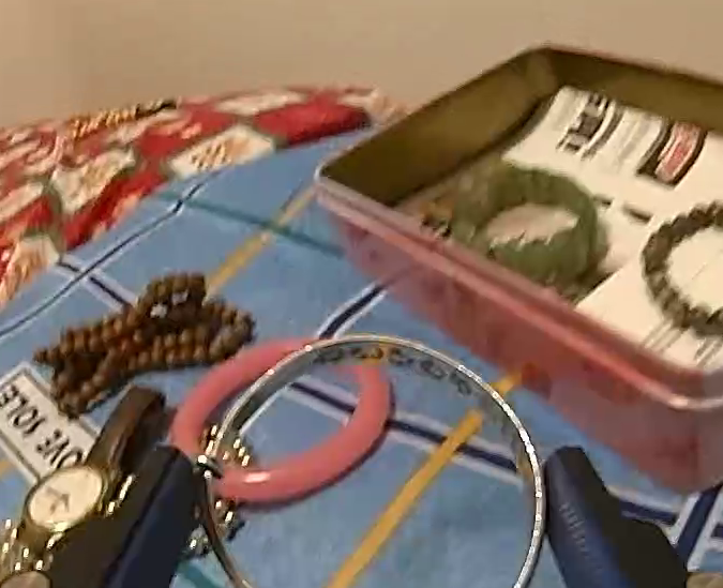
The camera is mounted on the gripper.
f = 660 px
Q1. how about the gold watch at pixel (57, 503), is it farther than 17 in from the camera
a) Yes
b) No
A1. b

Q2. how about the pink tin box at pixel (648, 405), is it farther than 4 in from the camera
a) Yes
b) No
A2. a

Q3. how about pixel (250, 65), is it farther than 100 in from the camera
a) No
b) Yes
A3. a

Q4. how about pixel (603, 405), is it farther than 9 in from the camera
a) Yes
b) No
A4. b

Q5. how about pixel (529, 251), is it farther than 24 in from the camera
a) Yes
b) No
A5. b

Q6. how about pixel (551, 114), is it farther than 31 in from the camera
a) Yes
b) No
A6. b

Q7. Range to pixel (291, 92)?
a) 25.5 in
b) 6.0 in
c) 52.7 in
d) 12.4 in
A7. a

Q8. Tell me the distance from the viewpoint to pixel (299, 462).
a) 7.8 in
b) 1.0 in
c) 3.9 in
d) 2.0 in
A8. a

